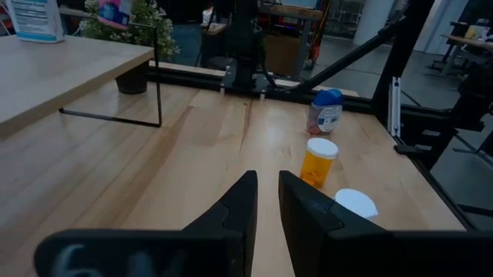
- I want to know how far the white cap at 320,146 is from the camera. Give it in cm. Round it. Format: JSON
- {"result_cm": 37}
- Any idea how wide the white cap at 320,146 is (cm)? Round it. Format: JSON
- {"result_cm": 4}
